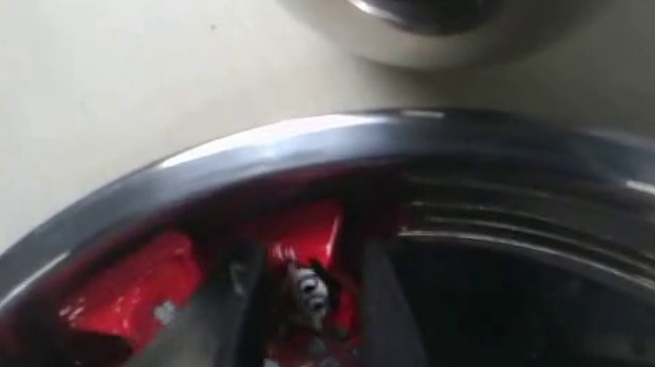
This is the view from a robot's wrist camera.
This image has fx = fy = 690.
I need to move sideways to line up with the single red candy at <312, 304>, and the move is 0.001 meters left.
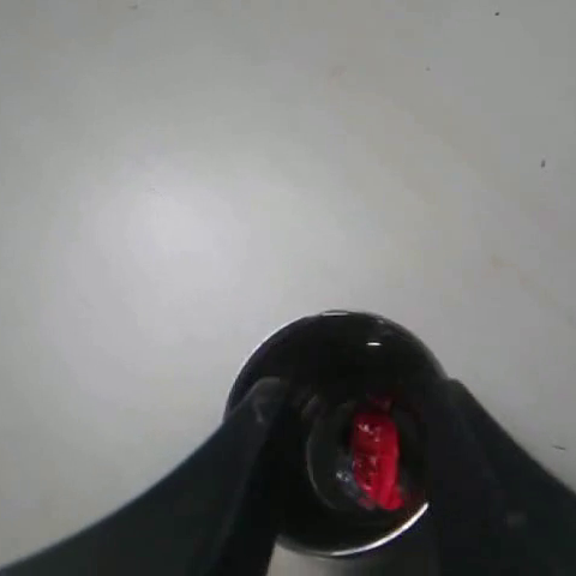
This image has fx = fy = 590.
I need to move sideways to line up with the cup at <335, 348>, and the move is 0.008 meters left.
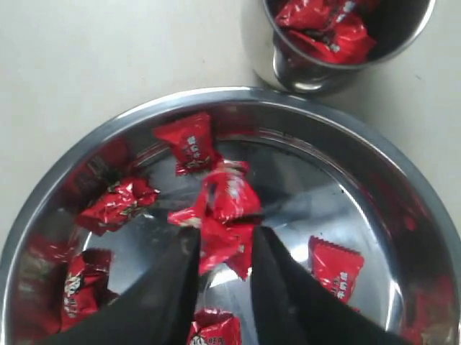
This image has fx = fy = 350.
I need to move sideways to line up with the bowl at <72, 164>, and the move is 0.073 meters left.
